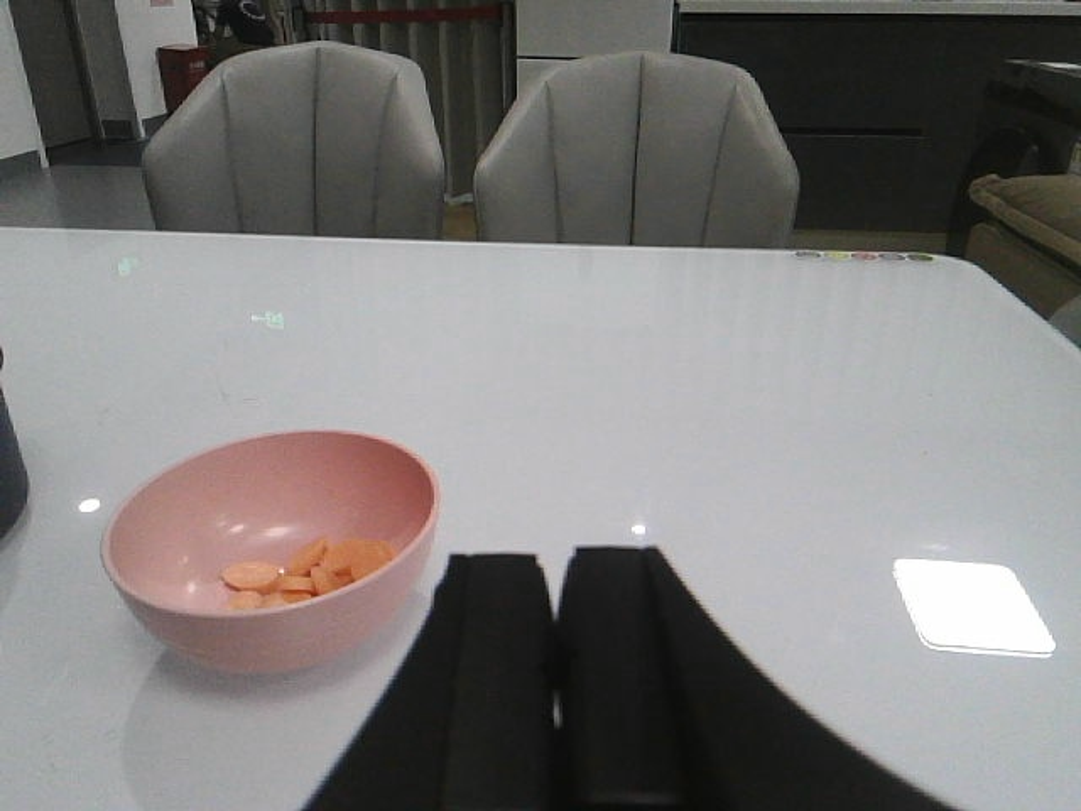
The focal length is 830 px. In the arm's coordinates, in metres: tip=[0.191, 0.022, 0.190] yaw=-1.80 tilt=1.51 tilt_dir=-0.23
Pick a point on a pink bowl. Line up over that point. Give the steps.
Pink bowl: pixel (249, 499)
Going straight down, the gripper lands at: (557, 614)
Gap right in the picture ≈ -0.149 m
Gap up in the picture ≈ 0.251 m
Picture right, in the arm's axes = (cos(yaw), sin(yaw)) = (cos(-1.80), sin(-1.80)) = (-0.227, -0.974)
Picture up, in the arm's axes = (-sin(yaw), cos(yaw)) = (0.974, -0.227)
Move = gap right × picture right + gap up × picture up = -0.149 × (-0.227, -0.974) + 0.251 × (0.974, -0.227) = (0.278, 0.088) m
Goal = tip + move = (0.191, 0.022) + (0.278, 0.088) = (0.469, 0.110) m
Distance to move = √(0.278² + 0.088²) = 0.292 m
Already lined up (within 0.02 m)? 0.292 ≥ 0.02, so no
